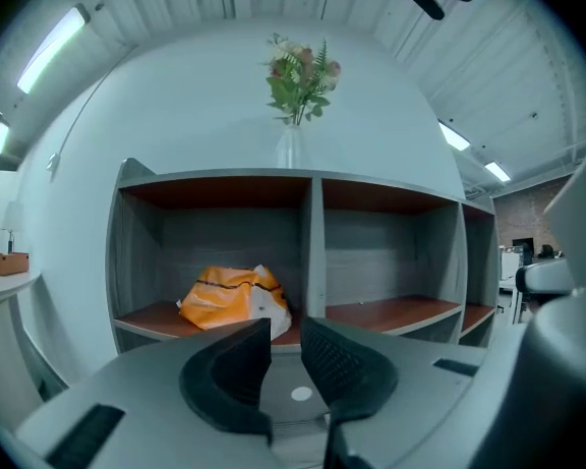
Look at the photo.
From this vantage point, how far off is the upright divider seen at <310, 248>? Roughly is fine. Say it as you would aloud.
one hundred seventy-eight millimetres
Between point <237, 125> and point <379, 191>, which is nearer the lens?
point <379, 191>
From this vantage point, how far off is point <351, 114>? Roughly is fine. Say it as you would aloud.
three hundred seventy-nine millimetres
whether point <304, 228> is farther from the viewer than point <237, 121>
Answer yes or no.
no
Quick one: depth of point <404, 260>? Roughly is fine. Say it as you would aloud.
three hundred twenty-eight millimetres
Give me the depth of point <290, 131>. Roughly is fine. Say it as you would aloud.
two hundred fifty-four millimetres
